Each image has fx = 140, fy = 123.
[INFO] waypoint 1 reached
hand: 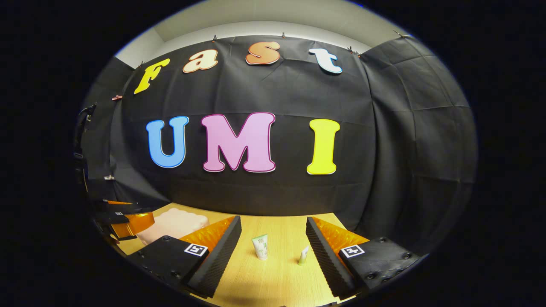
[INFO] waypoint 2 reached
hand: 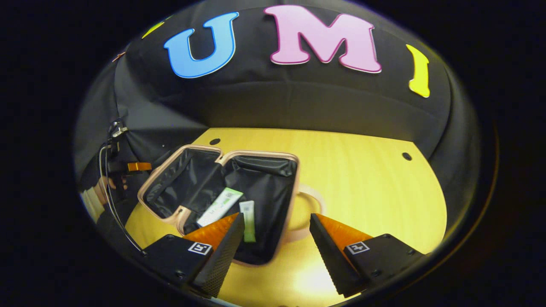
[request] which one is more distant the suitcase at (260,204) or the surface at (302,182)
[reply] surface at (302,182)
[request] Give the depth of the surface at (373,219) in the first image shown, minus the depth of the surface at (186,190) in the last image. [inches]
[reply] 11.5
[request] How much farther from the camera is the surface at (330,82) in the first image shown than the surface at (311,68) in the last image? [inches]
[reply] 11.7
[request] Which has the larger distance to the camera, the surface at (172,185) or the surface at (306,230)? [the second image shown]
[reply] surface at (172,185)
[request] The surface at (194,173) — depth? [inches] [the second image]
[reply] 14.3
